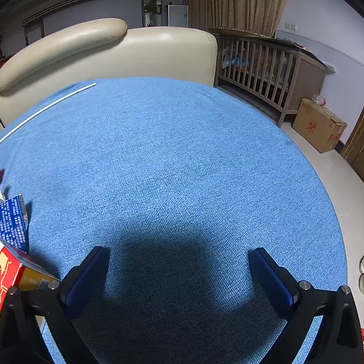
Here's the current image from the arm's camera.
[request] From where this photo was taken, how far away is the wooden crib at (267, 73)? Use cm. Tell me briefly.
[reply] Roughly 134.3 cm.
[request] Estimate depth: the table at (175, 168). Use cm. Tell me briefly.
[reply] About 15.6 cm from the camera.
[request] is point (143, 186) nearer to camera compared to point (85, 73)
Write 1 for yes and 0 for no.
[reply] 1
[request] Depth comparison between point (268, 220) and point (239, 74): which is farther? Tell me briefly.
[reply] Point (239, 74) is deeper.
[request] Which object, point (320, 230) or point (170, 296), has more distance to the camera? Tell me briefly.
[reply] The more distant is point (320, 230).
